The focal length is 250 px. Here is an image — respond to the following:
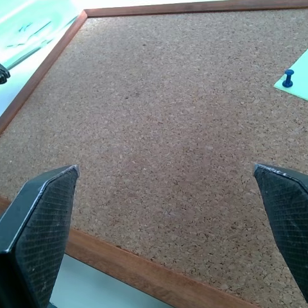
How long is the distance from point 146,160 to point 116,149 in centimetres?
3.2

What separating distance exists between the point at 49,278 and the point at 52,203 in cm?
2.1

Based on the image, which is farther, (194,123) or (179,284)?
(194,123)

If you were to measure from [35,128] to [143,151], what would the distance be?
0.133 meters

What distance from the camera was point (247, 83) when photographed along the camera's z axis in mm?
217

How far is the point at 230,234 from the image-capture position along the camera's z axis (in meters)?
0.160

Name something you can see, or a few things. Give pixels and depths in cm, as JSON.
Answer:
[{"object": "blue pushpin", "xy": [288, 78], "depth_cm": 20.0}]

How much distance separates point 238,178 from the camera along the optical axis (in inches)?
6.98

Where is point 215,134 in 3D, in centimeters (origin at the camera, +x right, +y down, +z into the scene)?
(4.8, -1.5, 20.0)

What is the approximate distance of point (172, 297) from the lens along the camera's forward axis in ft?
0.484

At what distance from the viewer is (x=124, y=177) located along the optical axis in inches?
8.05

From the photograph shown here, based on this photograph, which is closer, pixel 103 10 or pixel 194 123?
pixel 194 123

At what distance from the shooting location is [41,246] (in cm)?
6.8

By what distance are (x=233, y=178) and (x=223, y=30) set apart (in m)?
0.168

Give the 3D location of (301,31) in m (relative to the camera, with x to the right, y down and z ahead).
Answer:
(0.133, -0.110, 0.229)

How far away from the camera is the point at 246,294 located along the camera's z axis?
0.142 meters

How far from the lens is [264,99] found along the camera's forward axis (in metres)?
0.204
